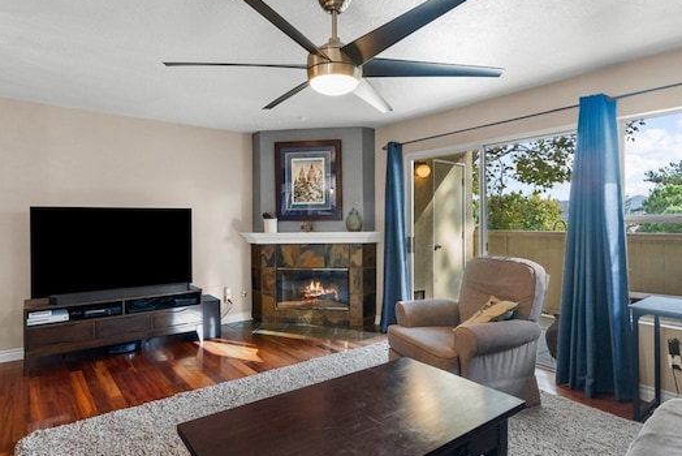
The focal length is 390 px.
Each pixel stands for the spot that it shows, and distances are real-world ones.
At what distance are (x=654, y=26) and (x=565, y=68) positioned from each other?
2.04 ft

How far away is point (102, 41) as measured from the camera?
228cm

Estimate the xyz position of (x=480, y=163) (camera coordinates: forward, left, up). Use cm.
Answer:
(397, -137, 64)

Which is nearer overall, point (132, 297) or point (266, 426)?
point (266, 426)

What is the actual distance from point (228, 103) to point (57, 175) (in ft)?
5.86

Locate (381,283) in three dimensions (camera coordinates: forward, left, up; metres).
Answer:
(4.80, -0.48, -0.66)

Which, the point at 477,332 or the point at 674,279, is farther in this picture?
the point at 674,279

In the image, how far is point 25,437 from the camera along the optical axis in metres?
2.16

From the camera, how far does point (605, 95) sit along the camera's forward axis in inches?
117

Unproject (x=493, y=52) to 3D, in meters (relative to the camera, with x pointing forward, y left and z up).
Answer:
(2.67, -1.01, 1.17)

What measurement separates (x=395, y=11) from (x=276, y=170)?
292 centimetres

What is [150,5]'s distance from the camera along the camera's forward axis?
1.93 m

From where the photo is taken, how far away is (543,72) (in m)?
3.06

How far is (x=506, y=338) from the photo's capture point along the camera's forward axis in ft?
8.25

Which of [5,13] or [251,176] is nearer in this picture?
[5,13]

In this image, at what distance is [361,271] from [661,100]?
119 inches

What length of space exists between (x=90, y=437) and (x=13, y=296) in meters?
2.06

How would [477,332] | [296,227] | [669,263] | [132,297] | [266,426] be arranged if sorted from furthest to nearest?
1. [296,227]
2. [132,297]
3. [669,263]
4. [477,332]
5. [266,426]

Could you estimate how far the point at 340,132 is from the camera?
474 centimetres

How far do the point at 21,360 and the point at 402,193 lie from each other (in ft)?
13.5

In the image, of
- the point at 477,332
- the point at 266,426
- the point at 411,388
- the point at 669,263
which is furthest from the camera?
the point at 669,263

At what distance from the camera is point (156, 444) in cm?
213

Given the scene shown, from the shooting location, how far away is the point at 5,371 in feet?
10.3
